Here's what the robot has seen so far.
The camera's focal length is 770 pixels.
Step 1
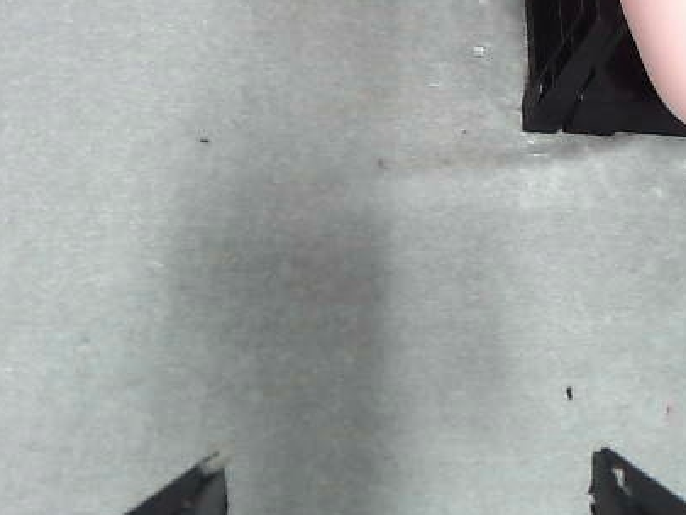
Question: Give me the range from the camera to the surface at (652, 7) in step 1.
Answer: That's 22.0 centimeters.

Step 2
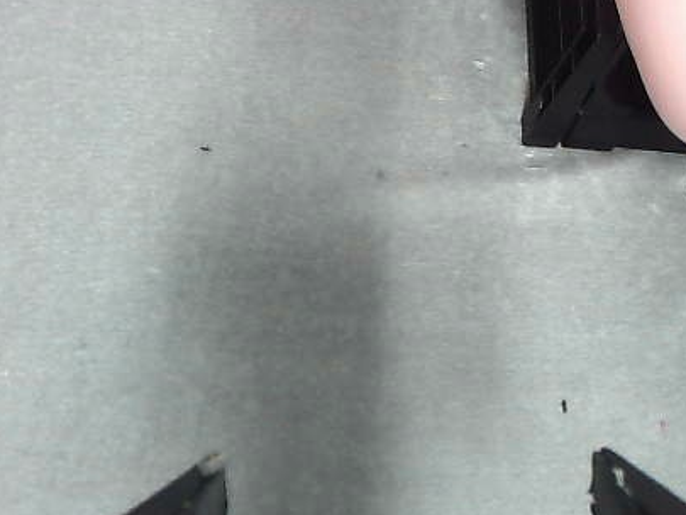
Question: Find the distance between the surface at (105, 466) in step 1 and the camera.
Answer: Roughly 27.8 centimeters from the viewpoint.

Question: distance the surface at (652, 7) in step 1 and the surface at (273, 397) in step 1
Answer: About 18.5 centimeters, straight-line.

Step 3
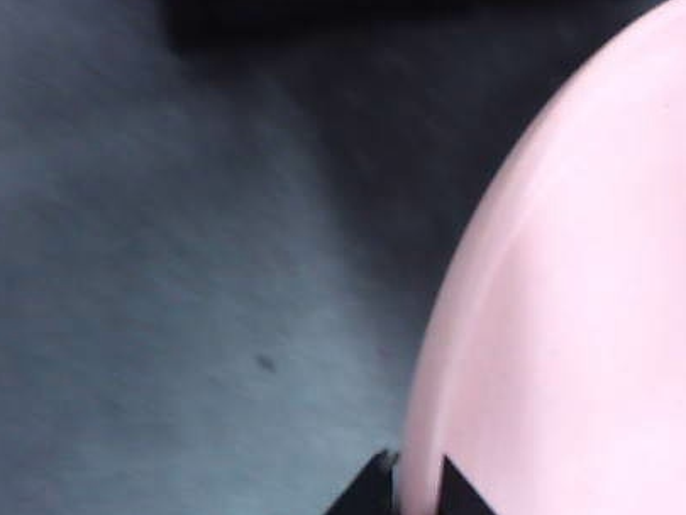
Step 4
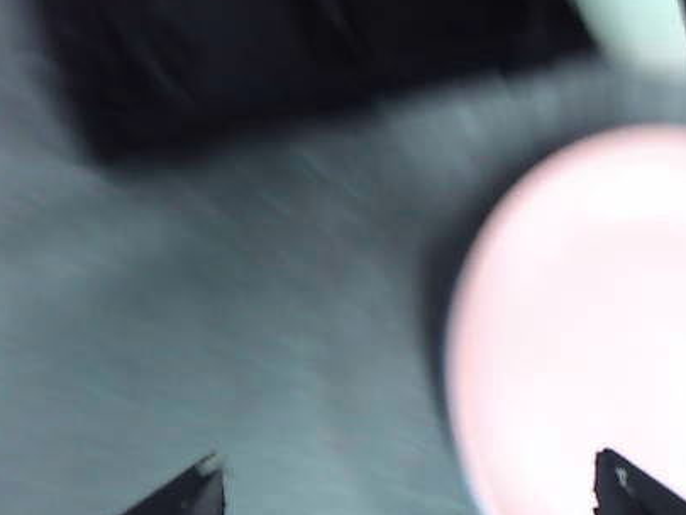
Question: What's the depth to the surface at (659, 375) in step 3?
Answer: That's 16.6 centimeters.

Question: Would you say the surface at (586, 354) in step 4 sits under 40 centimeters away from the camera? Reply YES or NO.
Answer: YES.

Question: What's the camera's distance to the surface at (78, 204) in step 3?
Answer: About 27.8 centimeters from the camera.

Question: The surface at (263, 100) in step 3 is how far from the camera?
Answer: Approximately 29.0 centimeters.

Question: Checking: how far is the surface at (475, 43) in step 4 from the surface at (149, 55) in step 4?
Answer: Just about 12.7 centimeters.

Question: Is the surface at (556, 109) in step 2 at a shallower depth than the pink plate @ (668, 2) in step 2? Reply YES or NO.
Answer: NO.

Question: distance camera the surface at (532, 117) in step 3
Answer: Estimated at 30.4 centimeters.

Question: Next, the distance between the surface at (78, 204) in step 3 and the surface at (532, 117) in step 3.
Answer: That's roughly 17.3 centimeters.

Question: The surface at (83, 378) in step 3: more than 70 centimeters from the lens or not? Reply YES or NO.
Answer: NO.

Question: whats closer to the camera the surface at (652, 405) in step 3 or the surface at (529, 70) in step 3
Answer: The surface at (652, 405) in step 3, I think.

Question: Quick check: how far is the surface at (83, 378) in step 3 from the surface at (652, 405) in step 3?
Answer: About 19.2 centimeters.

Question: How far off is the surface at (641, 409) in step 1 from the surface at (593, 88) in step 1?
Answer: My estimate is 13.6 centimeters.

